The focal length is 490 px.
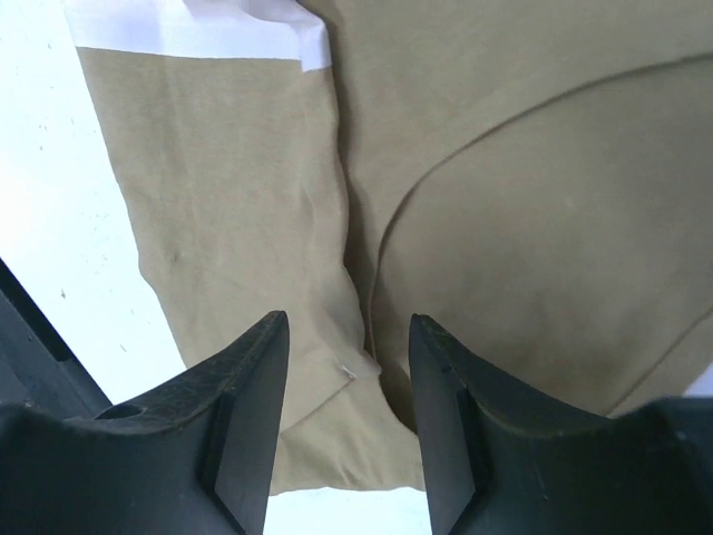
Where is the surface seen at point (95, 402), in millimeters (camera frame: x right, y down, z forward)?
(-179, 93, 329)

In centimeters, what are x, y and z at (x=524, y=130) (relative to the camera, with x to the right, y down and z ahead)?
(4.3, -3.5, 12.4)

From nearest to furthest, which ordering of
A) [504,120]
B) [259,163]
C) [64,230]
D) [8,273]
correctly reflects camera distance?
1. [504,120]
2. [259,163]
3. [64,230]
4. [8,273]

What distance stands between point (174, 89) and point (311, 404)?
0.14 m

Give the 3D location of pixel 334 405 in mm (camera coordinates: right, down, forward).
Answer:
(-9, 57, 201)

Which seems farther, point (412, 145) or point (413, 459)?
point (413, 459)

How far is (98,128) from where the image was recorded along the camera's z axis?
207mm

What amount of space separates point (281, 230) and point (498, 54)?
3.68 inches

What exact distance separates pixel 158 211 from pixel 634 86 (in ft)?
0.57

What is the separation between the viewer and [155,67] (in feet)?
0.57

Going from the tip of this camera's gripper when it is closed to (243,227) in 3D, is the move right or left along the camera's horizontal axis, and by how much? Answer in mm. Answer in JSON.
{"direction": "left", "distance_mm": 40}

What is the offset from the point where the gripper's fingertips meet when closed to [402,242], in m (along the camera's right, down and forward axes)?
(0.018, -0.026, 0.006)

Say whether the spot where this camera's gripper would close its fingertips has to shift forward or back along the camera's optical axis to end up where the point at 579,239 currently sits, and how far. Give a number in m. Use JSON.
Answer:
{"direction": "back", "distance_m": 0.021}

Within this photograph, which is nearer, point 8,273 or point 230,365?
point 230,365

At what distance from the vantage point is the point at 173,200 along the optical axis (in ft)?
0.64

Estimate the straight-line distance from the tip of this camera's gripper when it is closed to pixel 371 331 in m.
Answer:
0.03

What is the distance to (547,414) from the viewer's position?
0.07 m

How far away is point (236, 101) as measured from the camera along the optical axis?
0.16 meters

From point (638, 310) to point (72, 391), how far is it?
0.35 m

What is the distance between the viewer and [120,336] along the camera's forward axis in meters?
0.27

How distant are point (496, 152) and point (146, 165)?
0.14m

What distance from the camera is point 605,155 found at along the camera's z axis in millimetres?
118

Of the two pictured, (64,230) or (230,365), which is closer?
(230,365)

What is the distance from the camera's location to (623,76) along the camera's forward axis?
0.361 feet

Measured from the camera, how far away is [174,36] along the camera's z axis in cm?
16.6

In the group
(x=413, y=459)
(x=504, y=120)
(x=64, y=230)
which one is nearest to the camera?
(x=504, y=120)

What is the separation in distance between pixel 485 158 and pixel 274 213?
0.257 feet
